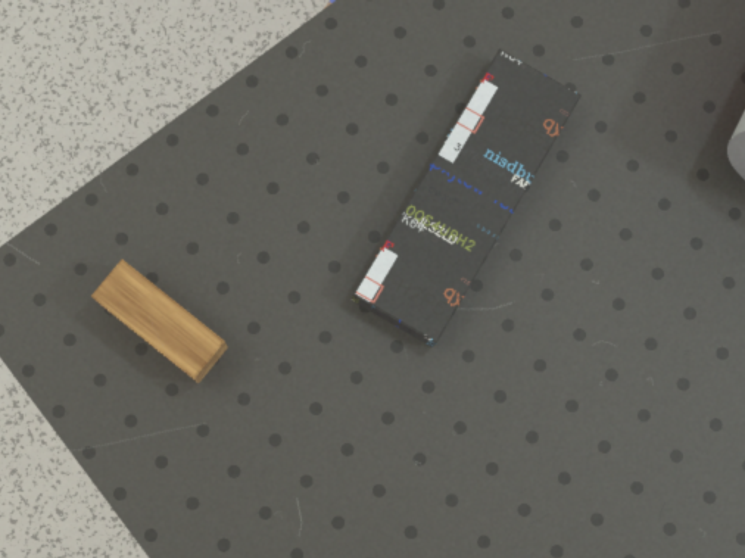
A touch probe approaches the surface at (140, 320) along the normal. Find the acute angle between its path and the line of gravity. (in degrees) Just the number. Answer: 1
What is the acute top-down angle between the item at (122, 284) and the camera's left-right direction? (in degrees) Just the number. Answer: 38
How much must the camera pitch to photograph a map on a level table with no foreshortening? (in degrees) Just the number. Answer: 11
